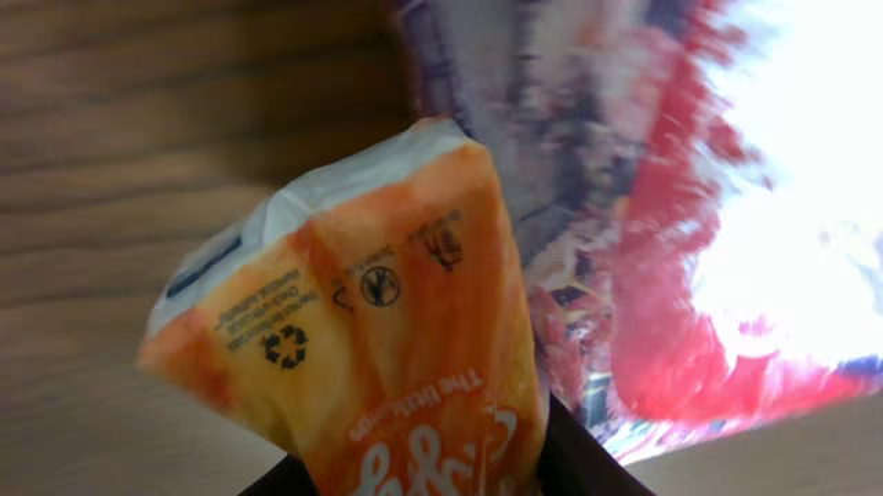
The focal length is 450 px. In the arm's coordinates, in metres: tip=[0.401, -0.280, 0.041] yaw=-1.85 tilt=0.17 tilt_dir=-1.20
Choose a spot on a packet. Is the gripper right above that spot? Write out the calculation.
Packet: at (338, 328)
Going straight down, the gripper lands at: (420, 306)
Gap right in the picture ≈ -0.018 m
Gap up in the picture ≈ 0.029 m (measured in the arm's xy plane; from this camera angle, the point appears below the landing spot)
Picture right, in the arm's axes = (cos(yaw), sin(yaw)) = (cos(-1.85), sin(-1.85)) = (-0.276, -0.961)
Picture up, in the arm's axes = (-sin(yaw), cos(yaw)) = (0.961, -0.276)
Move = gap right · picture right + gap up · picture up = -0.018 · (-0.276, -0.961) + 0.029 · (0.961, -0.276) = (0.033, 0.009) m
Target = tip + move = (0.401, -0.280) + (0.033, 0.009) = (0.434, -0.271) m
Length of the move = √(0.033² + 0.009²) = 0.034 m
Lined up (within 0.02 m)? 0.034 ≥ 0.02, so no
